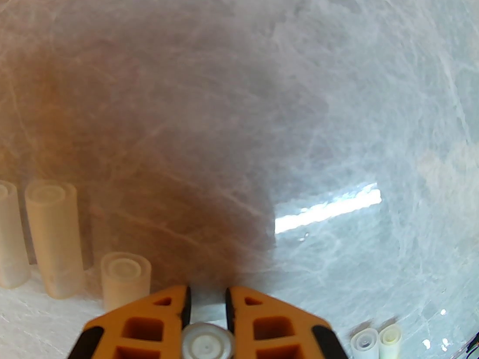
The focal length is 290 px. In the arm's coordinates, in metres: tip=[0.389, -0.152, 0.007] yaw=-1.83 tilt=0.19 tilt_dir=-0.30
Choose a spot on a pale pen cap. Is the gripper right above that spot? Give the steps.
Pale pen cap: at (206, 345)
Going straight down, the gripper lands at: (185, 282)
Error right in the image ≈ 0.005 m
Error up in the image ≈ 0.006 m, after correcting for the viewing angle (in raw pixels, the point is below the landing spot)
Image right, in the arm's axes = (cos(yaw), sin(yaw)) = (cos(-1.83), sin(-1.83)) = (-0.256, -0.967)
Image up, in the arm's axes = (-sin(yaw), cos(yaw)) = (0.967, -0.256)
Move = error right × image right + error up × image up = 0.005 × (-0.256, -0.967) + 0.006 × (0.967, -0.256) = (0.005, -0.006) m
Goal = tip + move = (0.389, -0.152) + (0.005, -0.006) = (0.394, -0.158) m
Distance to move = √(0.005² + (-0.006)²) = 0.008 m
Lined up (within 0.02 m)? 0.008 < 0.02, so yes
